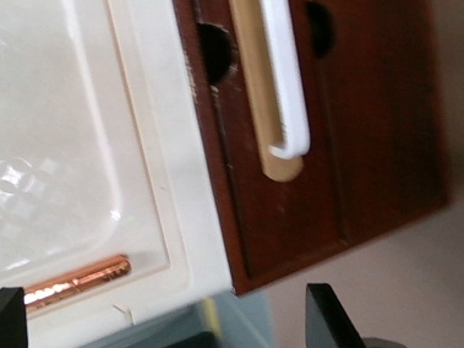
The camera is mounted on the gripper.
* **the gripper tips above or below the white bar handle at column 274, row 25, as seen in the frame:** below
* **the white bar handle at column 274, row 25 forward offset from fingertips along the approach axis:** 14 centimetres
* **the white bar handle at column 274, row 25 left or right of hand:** right
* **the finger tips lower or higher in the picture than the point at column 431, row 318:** higher
